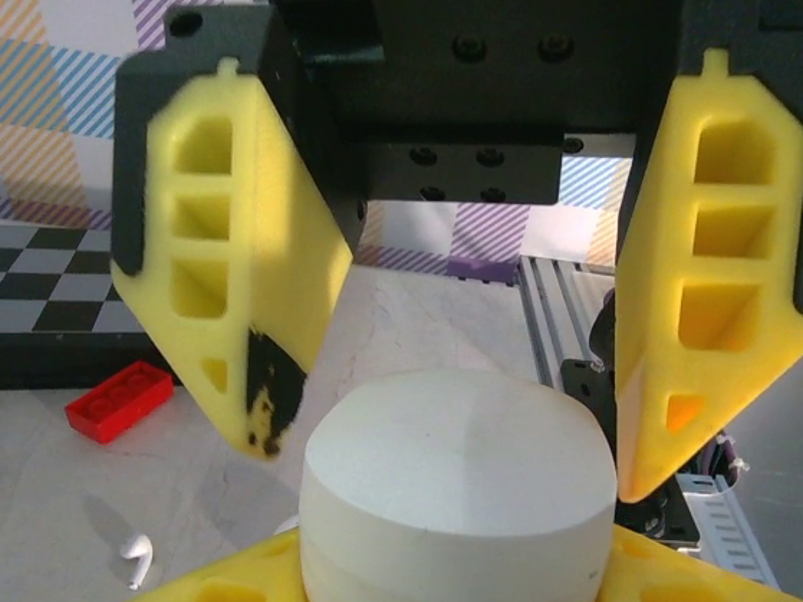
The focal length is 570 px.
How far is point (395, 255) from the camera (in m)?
0.718
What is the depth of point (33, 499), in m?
0.352
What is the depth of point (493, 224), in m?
0.699
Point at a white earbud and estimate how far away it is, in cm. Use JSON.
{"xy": [138, 546], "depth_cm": 32.9}
